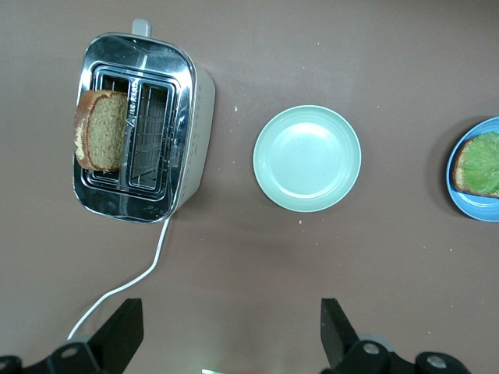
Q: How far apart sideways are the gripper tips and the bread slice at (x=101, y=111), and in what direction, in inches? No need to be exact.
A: 7 inches left
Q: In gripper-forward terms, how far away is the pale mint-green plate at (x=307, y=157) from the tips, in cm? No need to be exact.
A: 42 centimeters
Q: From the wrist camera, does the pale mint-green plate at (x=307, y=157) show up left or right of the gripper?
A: Right
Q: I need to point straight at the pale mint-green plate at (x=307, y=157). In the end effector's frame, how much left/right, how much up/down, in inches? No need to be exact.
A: 5 inches right, 3 inches up
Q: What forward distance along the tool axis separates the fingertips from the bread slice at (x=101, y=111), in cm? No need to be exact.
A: 22 centimeters
